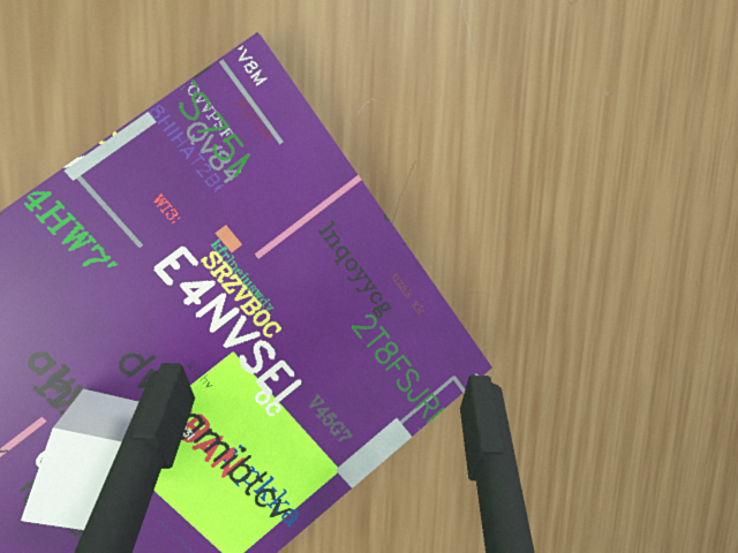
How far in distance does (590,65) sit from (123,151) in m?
0.187

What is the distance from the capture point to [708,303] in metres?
0.244

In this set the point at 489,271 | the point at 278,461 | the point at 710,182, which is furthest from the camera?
the point at 710,182

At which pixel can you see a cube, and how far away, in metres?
(78, 460), 0.133 metres

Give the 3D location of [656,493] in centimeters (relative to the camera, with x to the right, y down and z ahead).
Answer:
(15.3, 11.5, 25.6)

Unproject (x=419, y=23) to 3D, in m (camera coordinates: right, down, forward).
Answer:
(0.019, -0.096, 0.183)

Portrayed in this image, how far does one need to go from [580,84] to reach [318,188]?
0.411ft

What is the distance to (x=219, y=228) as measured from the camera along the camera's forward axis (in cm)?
16.0

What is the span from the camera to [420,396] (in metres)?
0.190

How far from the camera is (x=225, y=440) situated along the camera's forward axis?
17.2 cm

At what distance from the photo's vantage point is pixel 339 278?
0.173m

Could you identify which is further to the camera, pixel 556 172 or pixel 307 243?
pixel 556 172

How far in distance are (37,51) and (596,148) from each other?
21.4 centimetres

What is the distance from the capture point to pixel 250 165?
159mm

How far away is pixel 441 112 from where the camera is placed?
19.1cm

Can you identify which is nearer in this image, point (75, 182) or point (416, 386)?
point (75, 182)

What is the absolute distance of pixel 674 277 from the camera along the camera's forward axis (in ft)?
0.773

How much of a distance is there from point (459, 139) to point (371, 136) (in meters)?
0.037

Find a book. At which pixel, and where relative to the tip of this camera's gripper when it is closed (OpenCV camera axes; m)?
(230, 295), offset (-0.037, -0.022, 0.041)
